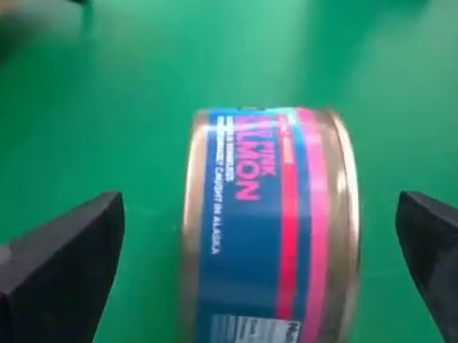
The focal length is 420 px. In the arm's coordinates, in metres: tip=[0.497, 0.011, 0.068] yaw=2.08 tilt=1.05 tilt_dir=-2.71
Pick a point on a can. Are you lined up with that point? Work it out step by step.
Can: at (272, 231)
Going straight down, the gripper lands at: (266, 212)
Gap right in the picture ≈ 0.000 m
Gap up in the picture ≈ -0.008 m
Picture right, in the arm's axes = (cos(yaw), sin(yaw)) = (cos(2.08), sin(2.08)) = (-0.487, 0.873)
Picture up, in the arm's axes = (-sin(yaw), cos(yaw)) = (-0.873, -0.487)
Move = gap right × picture right + gap up × picture up = 0.000 × (-0.487, 0.873) + (-0.008) × (-0.873, -0.487) = (0.007, 0.004) m
Target = tip + move = (0.497, 0.011) + (0.007, 0.004) = (0.504, 0.015) m
Length of the move = √(0.007² + 0.004²) = 0.008 m
Lined up (within 0.02 m)? 0.008 < 0.02, so yes
